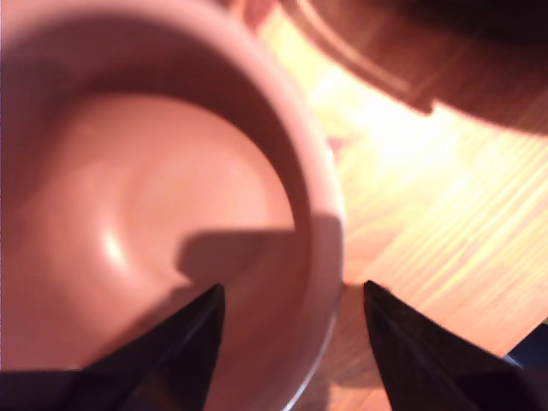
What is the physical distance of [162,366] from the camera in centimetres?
8.5

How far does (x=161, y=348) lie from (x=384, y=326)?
0.060m

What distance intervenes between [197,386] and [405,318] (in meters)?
0.058

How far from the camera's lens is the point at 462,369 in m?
0.077

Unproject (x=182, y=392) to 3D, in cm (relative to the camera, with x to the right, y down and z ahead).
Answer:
(-2.3, 4.6, 9.5)

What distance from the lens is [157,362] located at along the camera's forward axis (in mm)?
83

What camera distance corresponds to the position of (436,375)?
82mm

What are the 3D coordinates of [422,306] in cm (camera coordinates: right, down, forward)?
(8.5, 6.0, 22.9)

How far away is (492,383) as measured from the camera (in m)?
0.063

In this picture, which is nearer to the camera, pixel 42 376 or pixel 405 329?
pixel 42 376

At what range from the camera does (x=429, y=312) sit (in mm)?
228

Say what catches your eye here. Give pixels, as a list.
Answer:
- metallic pot [145,205]

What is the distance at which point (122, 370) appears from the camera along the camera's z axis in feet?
0.262

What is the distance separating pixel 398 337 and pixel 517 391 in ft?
0.143

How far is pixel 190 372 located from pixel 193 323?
0.040 ft

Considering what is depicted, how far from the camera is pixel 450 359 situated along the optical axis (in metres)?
0.081
